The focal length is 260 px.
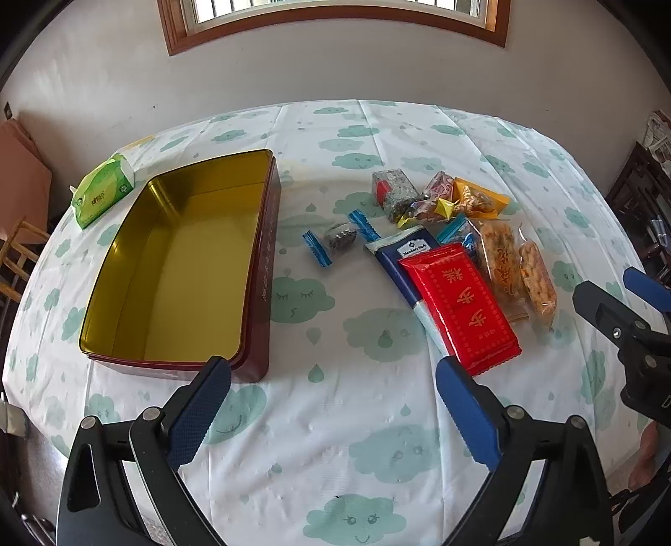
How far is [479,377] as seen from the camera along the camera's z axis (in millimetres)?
171

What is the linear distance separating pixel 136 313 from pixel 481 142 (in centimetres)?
57.9

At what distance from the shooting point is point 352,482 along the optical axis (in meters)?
0.138

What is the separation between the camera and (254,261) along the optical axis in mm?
176

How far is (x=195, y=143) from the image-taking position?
396 millimetres

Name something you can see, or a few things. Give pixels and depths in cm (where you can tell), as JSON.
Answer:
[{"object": "red packet", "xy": [459, 305], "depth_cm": 17.2}, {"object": "open dark red tin", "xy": [264, 269], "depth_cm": 19.8}, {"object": "green tissue pack", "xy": [102, 191]}, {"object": "orange packet", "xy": [478, 199], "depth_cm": 22.2}, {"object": "navy packet", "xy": [403, 252], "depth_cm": 21.2}, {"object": "blue-ended candy", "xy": [337, 239], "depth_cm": 22.0}]

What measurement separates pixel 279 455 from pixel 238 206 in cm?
26.0

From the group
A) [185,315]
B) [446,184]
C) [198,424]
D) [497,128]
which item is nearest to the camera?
[198,424]

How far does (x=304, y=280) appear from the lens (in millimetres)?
222

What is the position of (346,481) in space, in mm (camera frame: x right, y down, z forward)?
(8, 132, 139)

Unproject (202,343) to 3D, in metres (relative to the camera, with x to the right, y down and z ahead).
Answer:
(-0.112, 0.049, 0.195)

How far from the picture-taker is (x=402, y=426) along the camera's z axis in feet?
0.516

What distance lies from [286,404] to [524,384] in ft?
0.638

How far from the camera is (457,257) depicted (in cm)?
19.3

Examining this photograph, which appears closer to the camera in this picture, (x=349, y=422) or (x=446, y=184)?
(x=349, y=422)

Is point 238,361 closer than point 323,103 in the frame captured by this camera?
Yes

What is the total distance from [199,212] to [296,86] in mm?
1009

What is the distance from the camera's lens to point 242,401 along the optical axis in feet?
0.557
